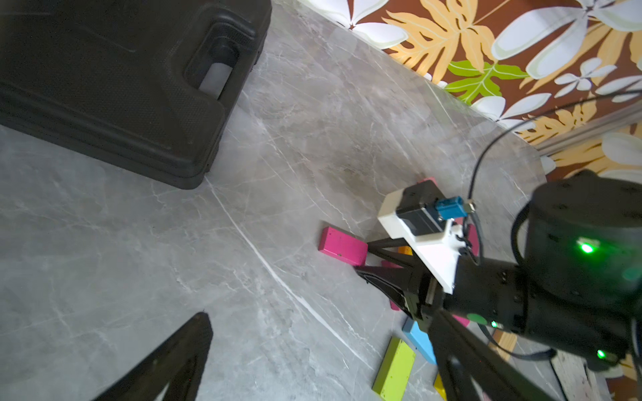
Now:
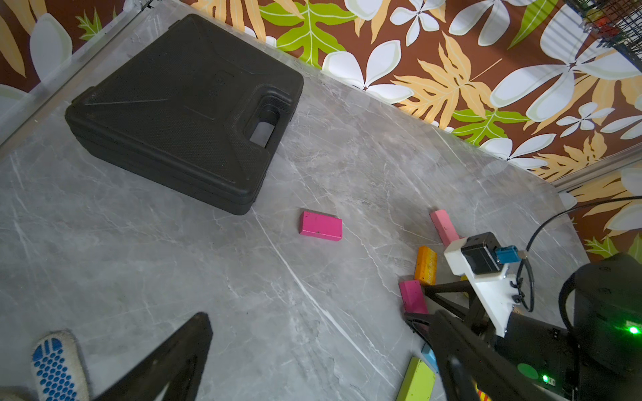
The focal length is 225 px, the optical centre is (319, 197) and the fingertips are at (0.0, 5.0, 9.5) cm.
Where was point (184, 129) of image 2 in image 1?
[82, 65]
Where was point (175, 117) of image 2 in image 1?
[64, 44]
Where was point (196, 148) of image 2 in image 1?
[105, 95]
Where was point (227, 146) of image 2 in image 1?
[156, 94]
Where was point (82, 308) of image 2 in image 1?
out of view
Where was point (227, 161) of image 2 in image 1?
[157, 116]
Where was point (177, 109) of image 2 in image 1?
[67, 31]
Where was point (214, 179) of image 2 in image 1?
[138, 143]
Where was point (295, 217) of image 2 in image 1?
[263, 189]
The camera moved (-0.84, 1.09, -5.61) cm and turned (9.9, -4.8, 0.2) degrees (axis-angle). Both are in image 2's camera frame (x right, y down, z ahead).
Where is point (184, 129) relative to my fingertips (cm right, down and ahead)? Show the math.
Match in image 1: (82, 65)
Lens distortion: small
Without the rotation = (82, 65) rotated by (-9.9, 4.8, -0.2) degrees = (134, 121)
Disparity in x = 134 - 184 = -50 px
Pixels from centre = 134 - 319 = -185 px
Depth = (focal length · move right - pixels from centre · move ahead) / disparity = (225 · (-0.84) - (-185) · (-5.61)) / (-50) = (-189 - 1037.85) / (-50) = -1226.85 / (-50) = 24.5 cm
Right of the camera ≈ -14.7 cm
Down from the camera ≈ -7.0 cm
From the fingertips = (right, down, depth) - fingertips = (-14.7, -7.0, 24.5) - (0.0, 5.0, 9.5) = (-14.7, -12.0, 15.0) cm
Between the fingers? no
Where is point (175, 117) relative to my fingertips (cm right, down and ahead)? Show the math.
Match in image 1: (64, 44)
Lens distortion: small
Without the rotation = (64, 44) rotated by (-9.9, 4.8, -0.2) degrees = (122, 105)
Disparity in x = 122 - 175 = -53 px
Pixels from centre = 122 - 319 = -197 px
Depth = (focal length · move right - pixels from centre · move ahead) / disparity = (225 · (-0.84) - (-197) · (-5.61)) / (-53) = (-189 - 1105.17) / (-53) = -1294.17 / (-53) = 24.4 cm
Right of the camera ≈ -15.6 cm
Down from the camera ≈ -8.2 cm
From the fingertips = (right, down, depth) - fingertips = (-15.6, -8.2, 24.4) - (0.0, 5.0, 9.5) = (-15.6, -13.2, 14.9) cm
Between the fingers? no
